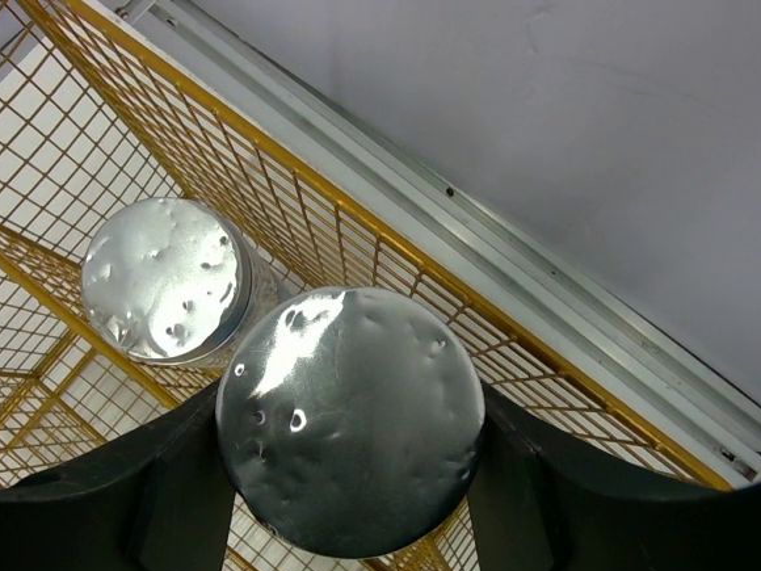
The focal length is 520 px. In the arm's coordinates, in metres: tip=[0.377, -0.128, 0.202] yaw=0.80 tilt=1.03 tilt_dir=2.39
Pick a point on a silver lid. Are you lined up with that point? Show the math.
Silver lid: pixel (349, 397)
Where the gripper would land if lowered vertically: (349, 385)
Offset right in the image ≈ 0.003 m
Offset up in the image ≈ -0.004 m
Image right, in the arm's axes = (cos(yaw), sin(yaw)) = (cos(0.80), sin(0.80)) = (0.697, 0.717)
Image up, in the arm's axes = (-sin(yaw), cos(yaw)) = (-0.717, 0.697)
Move = offset right × image right + offset up × image up = 0.003 × (0.697, 0.717) + (-0.004) × (-0.717, 0.697) = (0.005, -0.001) m
Target = tip + move = (0.377, -0.128) + (0.005, -0.001) = (0.382, -0.129) m
Distance to move = √(0.005² + (-0.001)²) = 0.005 m
Lined up (within 0.02 m)? 0.005 < 0.02, so yes
